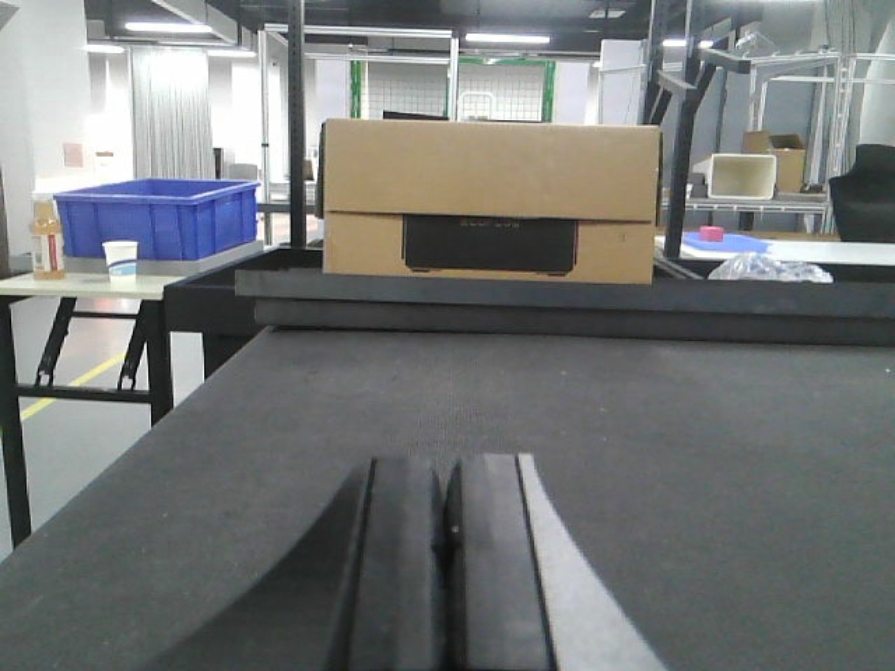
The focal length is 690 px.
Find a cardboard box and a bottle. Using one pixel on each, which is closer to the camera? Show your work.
Cardboard box: at (491, 199), depth ~ 93.7 cm
Bottle: at (49, 236), depth ~ 142.9 cm
Comparison: 93.7 < 142.9
Closer to the camera: cardboard box
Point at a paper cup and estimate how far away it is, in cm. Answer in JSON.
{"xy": [120, 259], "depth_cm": 142.7}
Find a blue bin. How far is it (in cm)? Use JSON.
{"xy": [157, 218], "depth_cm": 149.5}
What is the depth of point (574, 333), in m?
0.95
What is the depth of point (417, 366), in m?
0.80
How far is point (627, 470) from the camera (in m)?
0.55
